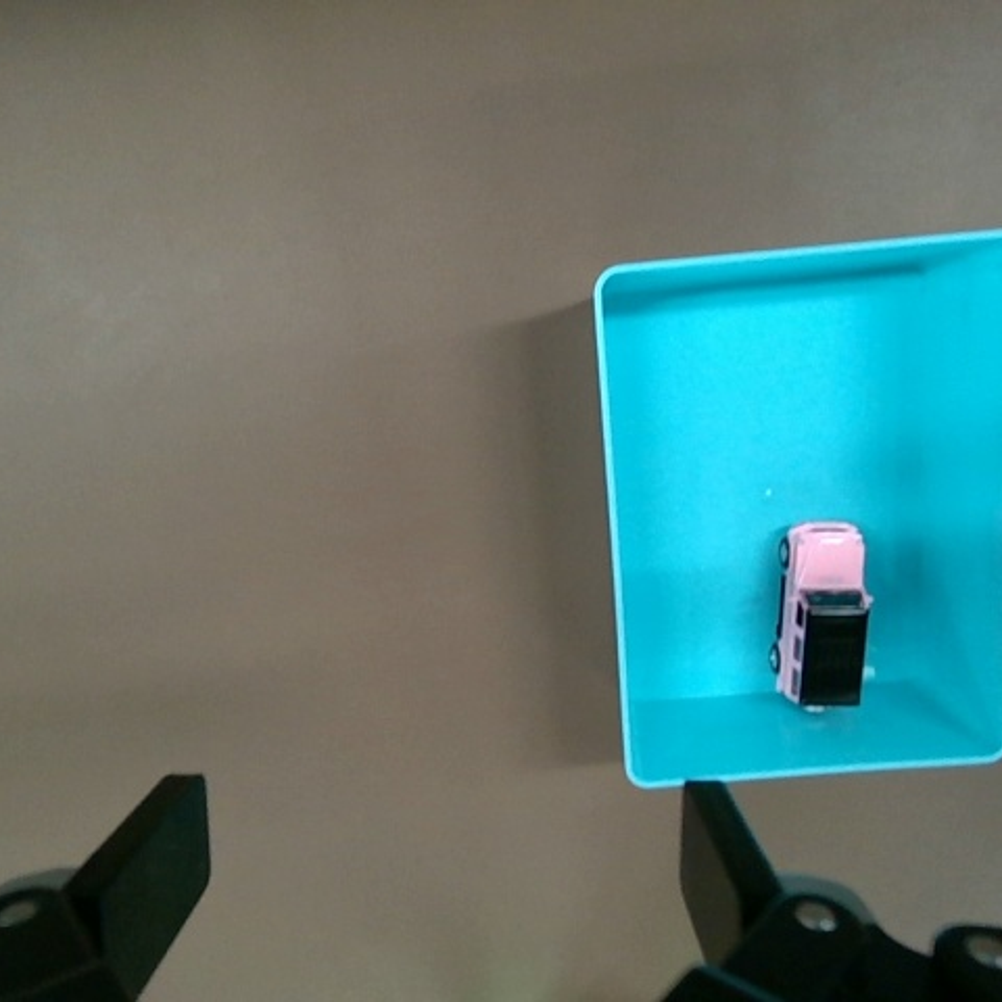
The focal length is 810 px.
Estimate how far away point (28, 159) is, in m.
0.53
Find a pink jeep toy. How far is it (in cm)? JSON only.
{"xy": [819, 646], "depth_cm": 54.7}
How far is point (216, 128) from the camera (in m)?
0.53
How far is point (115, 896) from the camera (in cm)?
11.5
